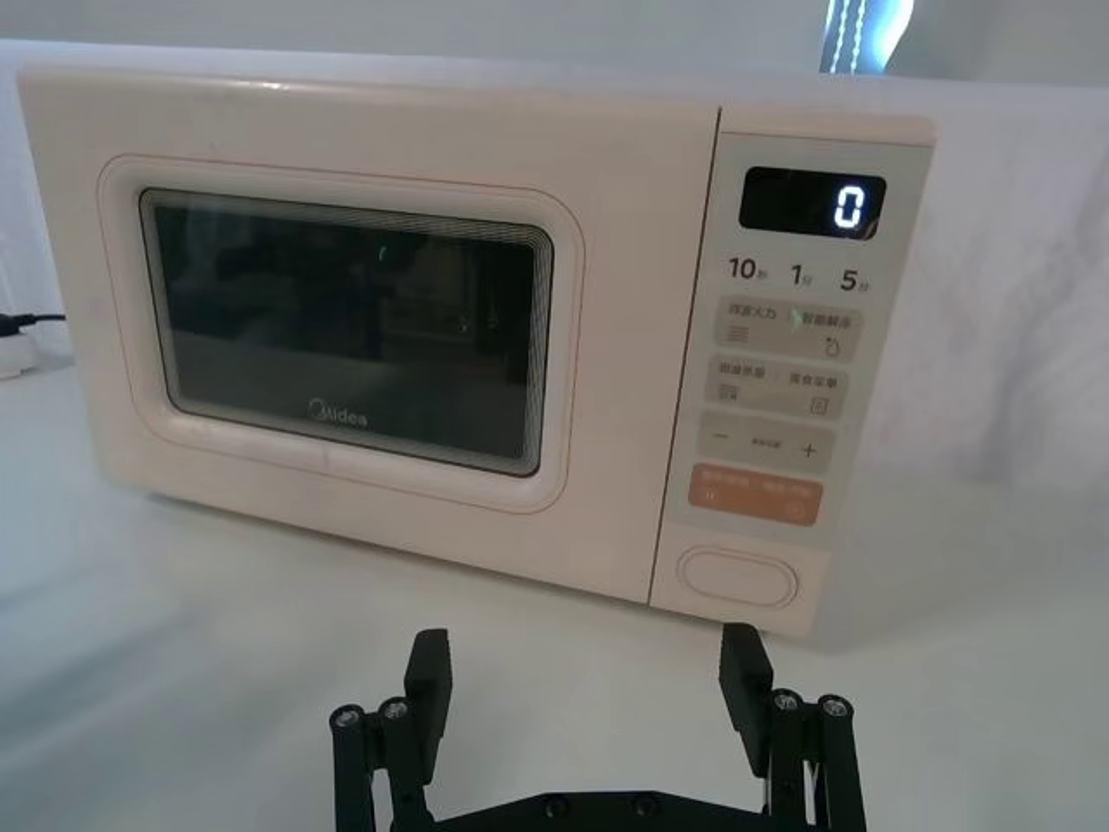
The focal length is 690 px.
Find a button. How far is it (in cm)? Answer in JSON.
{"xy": [768, 442], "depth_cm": 30.9}
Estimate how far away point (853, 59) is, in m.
0.590
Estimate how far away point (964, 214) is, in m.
0.557
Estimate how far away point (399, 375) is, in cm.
35.3
